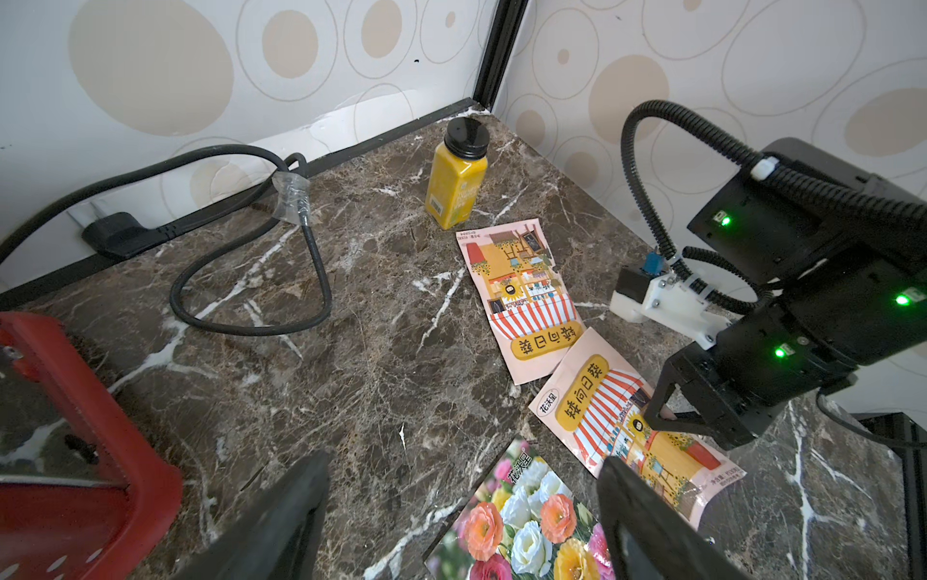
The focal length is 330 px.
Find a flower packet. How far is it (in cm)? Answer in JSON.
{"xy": [521, 522], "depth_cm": 25.5}
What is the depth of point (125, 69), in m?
0.248
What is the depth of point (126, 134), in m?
0.271
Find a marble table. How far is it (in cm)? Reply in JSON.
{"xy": [375, 376], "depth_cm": 28.3}
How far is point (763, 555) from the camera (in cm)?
29.1
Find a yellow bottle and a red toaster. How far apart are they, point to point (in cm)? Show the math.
Yellow bottle: pixel (457, 185), depth ≈ 32.5 cm
Red toaster: pixel (75, 452), depth ≈ 16.5 cm
Difference across the image ≈ 26.0 cm
Depth difference = 32.5 − 16.5 = 16.0 cm
Straight-line distance = √(difference across the image² + depth difference²) = √(26.0² + 16.0²) = 30.5 cm
